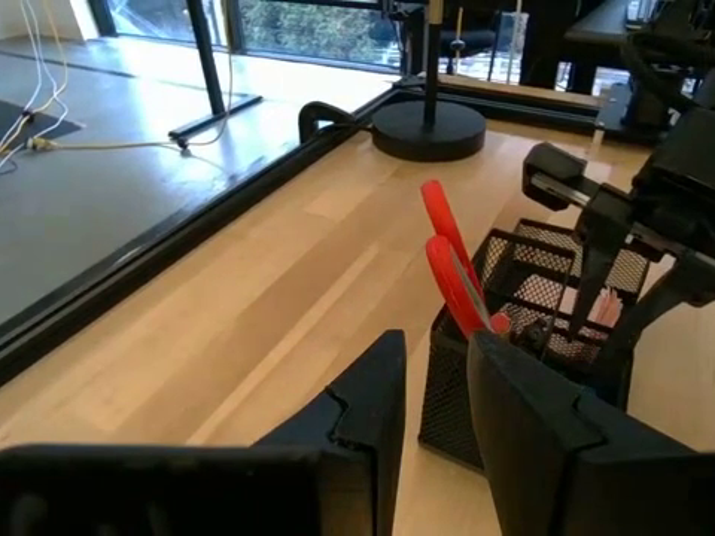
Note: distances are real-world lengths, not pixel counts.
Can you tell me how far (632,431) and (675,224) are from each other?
0.25 m

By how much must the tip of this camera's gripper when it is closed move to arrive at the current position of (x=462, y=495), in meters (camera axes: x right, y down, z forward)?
(0.044, 0.110, 0.163)

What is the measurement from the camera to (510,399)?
0.07 m

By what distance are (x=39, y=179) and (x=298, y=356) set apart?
2546 mm

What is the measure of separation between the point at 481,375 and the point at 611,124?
672 millimetres

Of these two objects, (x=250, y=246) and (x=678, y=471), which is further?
(x=250, y=246)

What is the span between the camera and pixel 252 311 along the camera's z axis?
1.305 feet

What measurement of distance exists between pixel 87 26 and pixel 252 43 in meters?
1.62

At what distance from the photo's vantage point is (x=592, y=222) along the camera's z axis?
0.28m

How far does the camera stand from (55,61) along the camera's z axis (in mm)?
3903

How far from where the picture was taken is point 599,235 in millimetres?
283

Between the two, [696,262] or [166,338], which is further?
[166,338]

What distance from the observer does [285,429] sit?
0.213 feet

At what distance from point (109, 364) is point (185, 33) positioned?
14.163ft

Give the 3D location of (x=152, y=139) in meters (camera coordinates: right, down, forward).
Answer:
(-1.130, -0.713, 2.725)

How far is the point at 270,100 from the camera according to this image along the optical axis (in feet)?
10.38

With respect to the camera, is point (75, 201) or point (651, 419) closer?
point (651, 419)

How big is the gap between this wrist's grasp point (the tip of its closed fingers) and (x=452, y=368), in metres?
0.15

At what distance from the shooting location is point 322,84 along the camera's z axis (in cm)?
341.3

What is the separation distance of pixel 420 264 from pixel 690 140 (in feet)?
0.79

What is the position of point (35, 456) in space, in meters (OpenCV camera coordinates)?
(-0.024, 0.014, 0.037)

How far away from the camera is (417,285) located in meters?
0.42

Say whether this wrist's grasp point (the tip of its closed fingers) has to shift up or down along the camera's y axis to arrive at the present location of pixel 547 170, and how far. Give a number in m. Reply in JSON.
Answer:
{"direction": "up", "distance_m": 0.081}

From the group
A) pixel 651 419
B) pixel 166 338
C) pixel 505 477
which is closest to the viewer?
pixel 505 477

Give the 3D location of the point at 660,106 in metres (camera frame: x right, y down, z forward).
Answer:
(0.389, -0.208, 0.596)

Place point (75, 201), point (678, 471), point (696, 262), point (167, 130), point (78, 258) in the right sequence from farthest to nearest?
point (167, 130)
point (75, 201)
point (78, 258)
point (696, 262)
point (678, 471)

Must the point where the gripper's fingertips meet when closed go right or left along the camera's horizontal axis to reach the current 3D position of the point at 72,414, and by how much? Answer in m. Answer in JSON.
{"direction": "left", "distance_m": 0.203}
